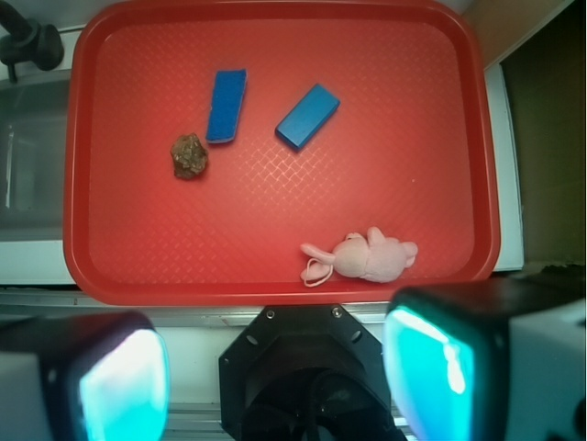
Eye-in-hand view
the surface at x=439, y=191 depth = 11.5 inches
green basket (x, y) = Not in frame
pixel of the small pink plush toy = x=367, y=257
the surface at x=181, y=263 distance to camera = 11.2 inches
